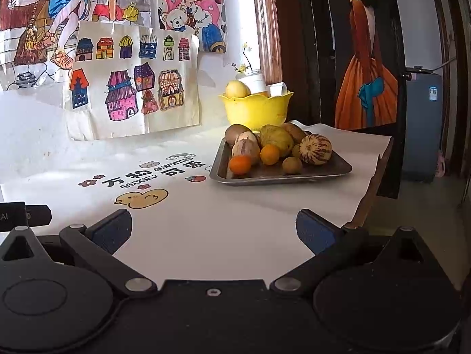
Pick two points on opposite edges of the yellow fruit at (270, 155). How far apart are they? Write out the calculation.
Real size ≈ 3.4 cm
Opposite edges: (270, 144), (270, 165)
Size in pixels = 165 − 144 = 21 px
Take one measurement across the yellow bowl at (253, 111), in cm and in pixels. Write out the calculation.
Real size ≈ 16.4 cm
Opposite edges: (226, 113), (287, 111)
Size in pixels = √((287 − 226)² + (113 − 111)²) = 61 px
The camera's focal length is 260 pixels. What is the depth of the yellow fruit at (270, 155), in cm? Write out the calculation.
Depth = focal length × real size / size in pixels = 260 × 3.4 / 21 = 42.1 cm
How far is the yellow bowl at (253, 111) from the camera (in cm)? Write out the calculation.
Depth = focal length × real size / size in pixels = 260 × 16.4 / 61 = 69.9 cm
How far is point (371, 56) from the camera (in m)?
1.00
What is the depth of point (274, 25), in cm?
71.7
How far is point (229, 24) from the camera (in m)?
0.76
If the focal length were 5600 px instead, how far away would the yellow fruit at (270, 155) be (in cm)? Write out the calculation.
Depth = focal length × real size / size in pixels = 5600 × 3.4 / 21 = 906.7 cm
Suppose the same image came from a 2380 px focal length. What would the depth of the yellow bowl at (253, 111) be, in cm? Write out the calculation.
Depth = focal length × real size / size in pixels = 2380 × 16.4 / 61 = 639.9 cm
